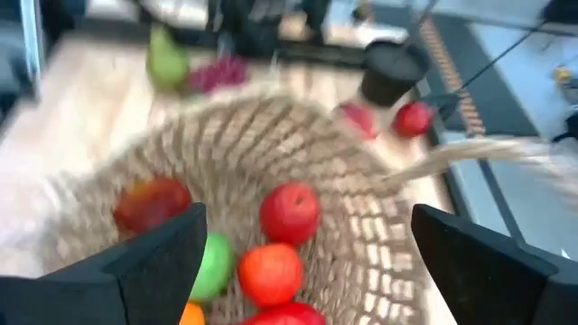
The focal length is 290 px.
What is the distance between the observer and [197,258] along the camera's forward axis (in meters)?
0.094

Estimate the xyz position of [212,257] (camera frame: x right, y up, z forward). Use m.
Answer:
(-0.076, -0.096, 0.301)

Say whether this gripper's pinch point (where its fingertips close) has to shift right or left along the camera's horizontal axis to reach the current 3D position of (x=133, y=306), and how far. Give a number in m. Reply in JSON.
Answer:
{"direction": "left", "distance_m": 0.042}

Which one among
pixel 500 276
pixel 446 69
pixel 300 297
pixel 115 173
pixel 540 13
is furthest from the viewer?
pixel 540 13

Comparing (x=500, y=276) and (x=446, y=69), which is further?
(x=446, y=69)

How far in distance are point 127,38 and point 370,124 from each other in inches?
19.82

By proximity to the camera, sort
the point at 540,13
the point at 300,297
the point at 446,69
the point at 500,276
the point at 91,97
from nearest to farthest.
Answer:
the point at 500,276
the point at 300,297
the point at 91,97
the point at 446,69
the point at 540,13

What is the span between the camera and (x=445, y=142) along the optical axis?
1.848ft

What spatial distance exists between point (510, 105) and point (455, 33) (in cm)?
85.0

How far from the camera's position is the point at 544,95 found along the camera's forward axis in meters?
2.291

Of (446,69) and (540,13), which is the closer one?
(446,69)

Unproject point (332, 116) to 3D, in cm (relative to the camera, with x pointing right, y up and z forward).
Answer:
(3.7, 3.8, 23.5)

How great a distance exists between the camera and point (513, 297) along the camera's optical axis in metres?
0.067

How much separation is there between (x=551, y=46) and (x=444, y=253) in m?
3.742

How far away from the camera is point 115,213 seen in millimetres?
331

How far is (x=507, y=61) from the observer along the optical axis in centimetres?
245.8

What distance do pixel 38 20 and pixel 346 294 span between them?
2.200ft

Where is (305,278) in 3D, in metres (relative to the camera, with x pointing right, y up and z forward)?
(0.025, -0.149, 0.382)

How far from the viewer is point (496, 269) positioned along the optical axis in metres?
0.071

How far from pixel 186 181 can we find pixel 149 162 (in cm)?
6.6

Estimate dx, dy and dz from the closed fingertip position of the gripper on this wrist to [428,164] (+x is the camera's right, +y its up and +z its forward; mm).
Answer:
(90, 18, 98)

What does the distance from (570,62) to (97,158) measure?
367.4cm

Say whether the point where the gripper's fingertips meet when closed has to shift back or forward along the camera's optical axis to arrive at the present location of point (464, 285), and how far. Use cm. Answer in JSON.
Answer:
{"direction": "back", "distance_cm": 2.8}

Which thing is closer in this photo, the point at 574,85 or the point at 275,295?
the point at 275,295

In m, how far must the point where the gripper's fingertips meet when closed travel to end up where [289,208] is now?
0.241

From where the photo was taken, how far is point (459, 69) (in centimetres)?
227.2

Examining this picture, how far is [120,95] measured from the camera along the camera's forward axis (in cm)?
51.2
